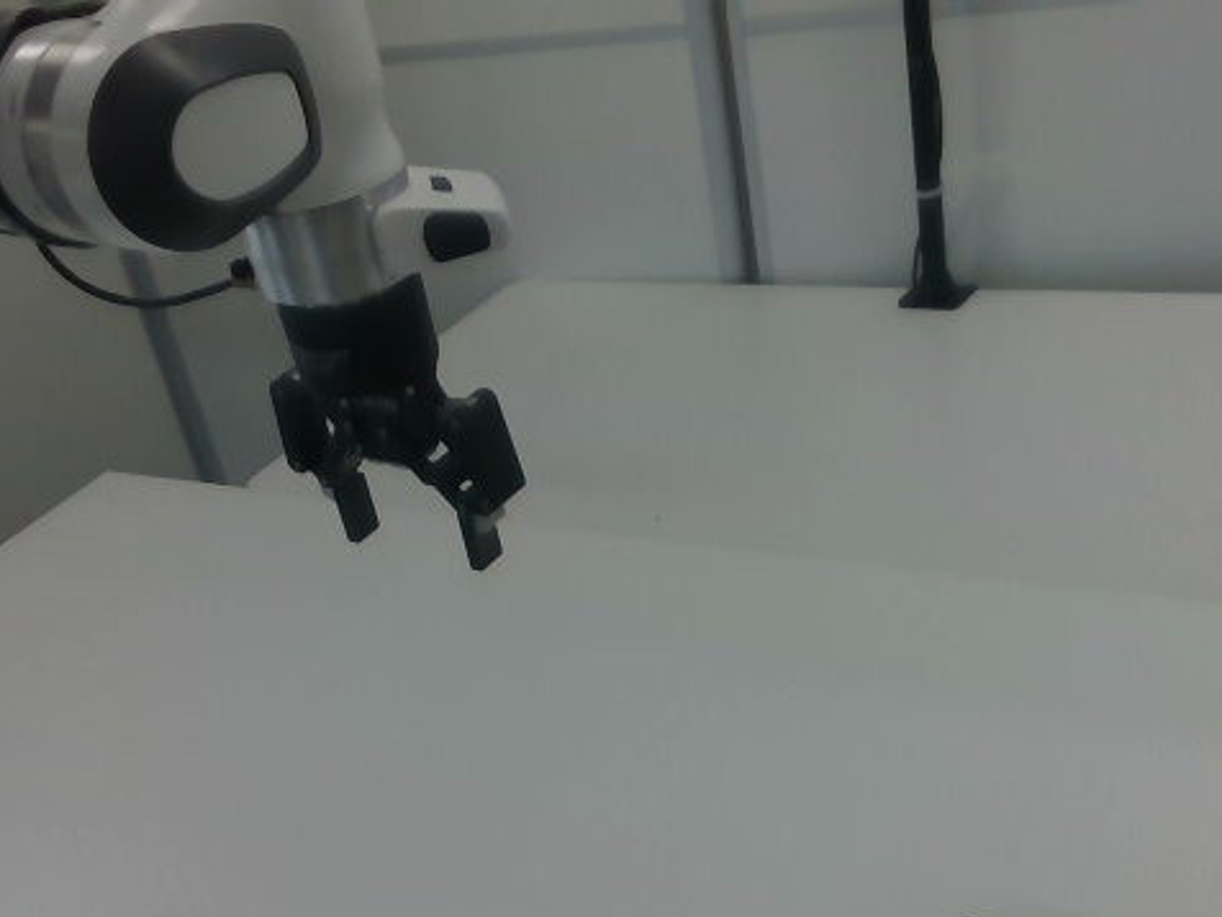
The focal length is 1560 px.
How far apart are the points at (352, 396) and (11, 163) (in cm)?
19.6
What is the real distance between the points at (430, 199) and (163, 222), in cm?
14.8
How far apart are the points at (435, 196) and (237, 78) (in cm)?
13.1
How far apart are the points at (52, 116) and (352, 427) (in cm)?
23.5
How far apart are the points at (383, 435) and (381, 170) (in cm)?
14.1
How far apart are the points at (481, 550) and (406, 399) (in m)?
0.095
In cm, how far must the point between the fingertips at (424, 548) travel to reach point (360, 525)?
4.5
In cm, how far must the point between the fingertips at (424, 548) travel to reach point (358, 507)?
4.8
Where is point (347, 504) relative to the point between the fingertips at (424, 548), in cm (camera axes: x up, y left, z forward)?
2.5, 4.5, 0.4
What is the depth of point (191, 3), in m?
0.656
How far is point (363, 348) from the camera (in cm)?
77.9
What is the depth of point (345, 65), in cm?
71.0
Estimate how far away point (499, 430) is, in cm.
81.2
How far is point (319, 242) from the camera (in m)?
0.740
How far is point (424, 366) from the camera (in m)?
0.803
